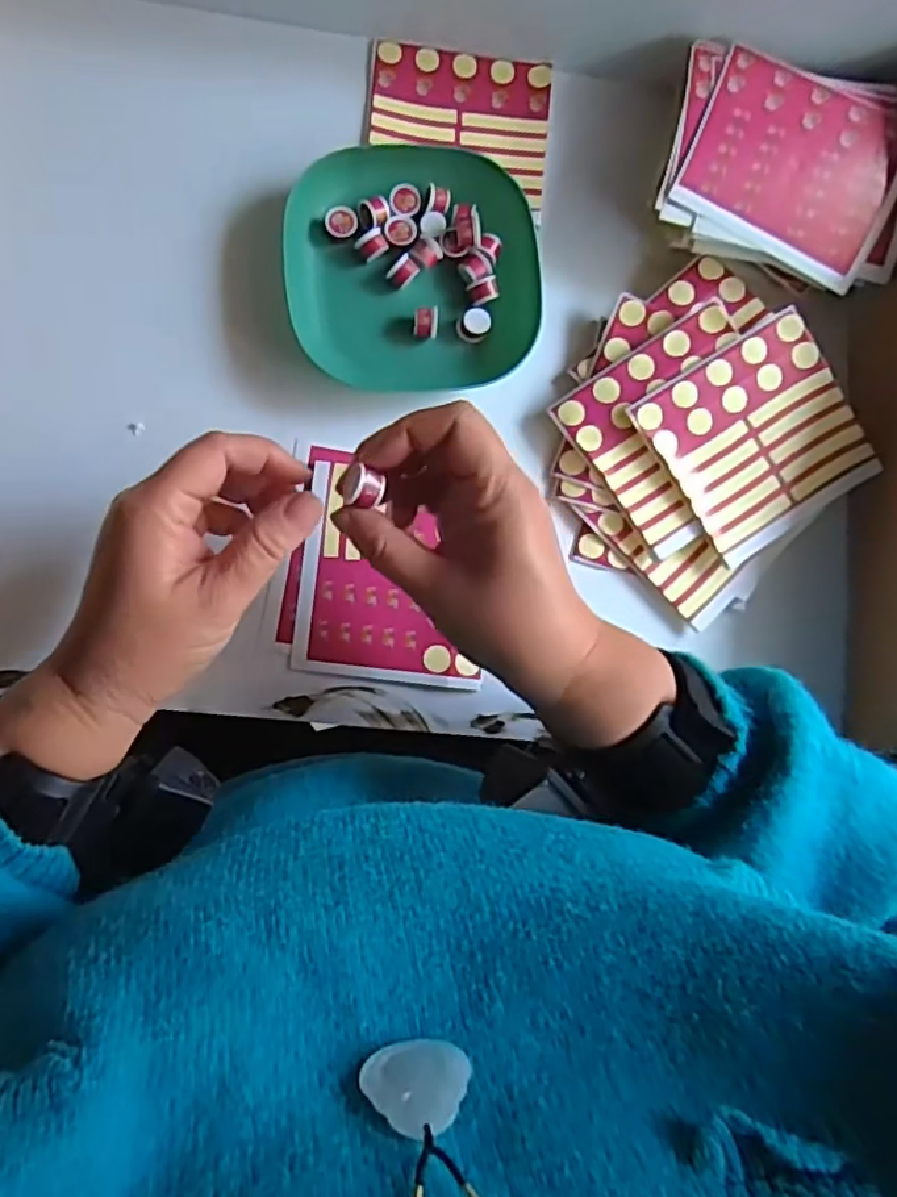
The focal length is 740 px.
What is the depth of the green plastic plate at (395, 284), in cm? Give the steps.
Endpoints: (281, 266), (540, 266)
Real span ≈ 14.2 cm
Apparent span = 540 - 281 = 259 px
Distance = focal length * real span / apparent span = 740 * 14.2 / 259 = 40.6 cm
